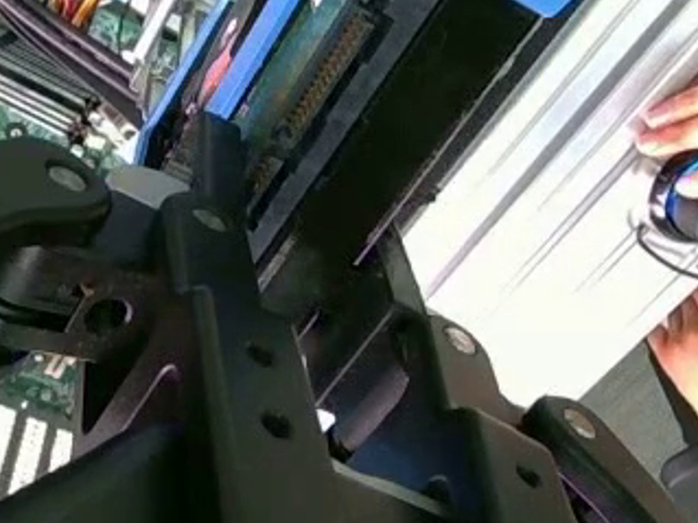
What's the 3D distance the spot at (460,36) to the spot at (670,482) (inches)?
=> 30.3 inches.
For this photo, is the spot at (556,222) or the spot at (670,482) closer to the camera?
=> The spot at (556,222).
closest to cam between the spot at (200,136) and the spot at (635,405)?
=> The spot at (200,136).
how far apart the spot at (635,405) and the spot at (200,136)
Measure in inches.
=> 67.5 inches.
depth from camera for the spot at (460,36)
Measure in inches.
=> 5.0 inches.
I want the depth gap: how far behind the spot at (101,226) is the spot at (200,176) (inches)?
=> 0.8 inches.
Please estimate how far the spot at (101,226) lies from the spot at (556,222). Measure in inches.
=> 16.9 inches.
